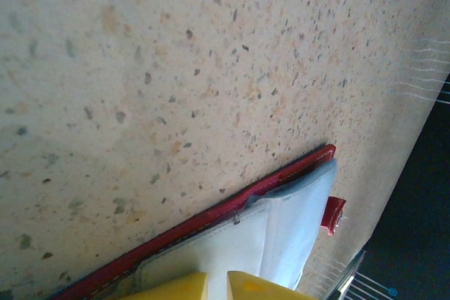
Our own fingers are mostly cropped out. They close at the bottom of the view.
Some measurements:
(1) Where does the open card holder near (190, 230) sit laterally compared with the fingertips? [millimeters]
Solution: left by 8mm
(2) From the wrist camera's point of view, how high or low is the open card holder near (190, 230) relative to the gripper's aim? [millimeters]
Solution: up by 19mm
